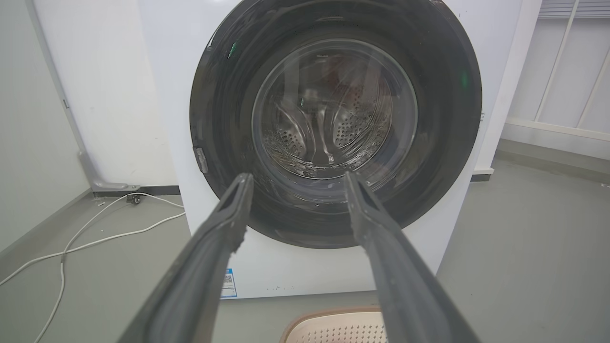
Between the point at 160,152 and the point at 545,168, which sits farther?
the point at 545,168

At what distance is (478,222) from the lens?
92.7 centimetres

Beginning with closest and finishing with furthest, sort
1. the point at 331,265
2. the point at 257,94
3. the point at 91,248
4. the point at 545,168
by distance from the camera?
the point at 257,94 < the point at 331,265 < the point at 91,248 < the point at 545,168

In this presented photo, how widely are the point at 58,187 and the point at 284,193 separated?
1.024 m

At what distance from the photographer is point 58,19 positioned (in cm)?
78.0

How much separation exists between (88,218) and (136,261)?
0.430 m

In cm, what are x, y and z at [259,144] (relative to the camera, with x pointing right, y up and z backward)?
(-8.5, 3.9, -45.4)

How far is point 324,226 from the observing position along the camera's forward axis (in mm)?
487

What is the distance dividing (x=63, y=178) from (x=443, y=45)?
1.344m

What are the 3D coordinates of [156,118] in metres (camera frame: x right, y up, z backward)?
(-0.608, 0.191, -0.959)

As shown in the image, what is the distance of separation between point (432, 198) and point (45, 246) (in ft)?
4.223

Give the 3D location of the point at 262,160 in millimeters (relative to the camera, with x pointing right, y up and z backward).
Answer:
(-80, 7, -466)

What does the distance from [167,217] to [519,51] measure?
1.658 metres

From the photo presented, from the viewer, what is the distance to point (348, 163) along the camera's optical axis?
0.517m

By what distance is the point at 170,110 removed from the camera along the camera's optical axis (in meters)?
0.397

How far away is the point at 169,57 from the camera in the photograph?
36.5 cm

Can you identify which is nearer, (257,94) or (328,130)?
(257,94)

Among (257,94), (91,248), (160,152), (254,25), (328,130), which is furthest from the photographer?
(160,152)

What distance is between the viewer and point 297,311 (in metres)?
0.601

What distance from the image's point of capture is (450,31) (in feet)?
1.090

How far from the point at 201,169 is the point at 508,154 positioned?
180.1cm

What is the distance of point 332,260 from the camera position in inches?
22.38

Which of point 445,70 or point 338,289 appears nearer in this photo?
point 445,70
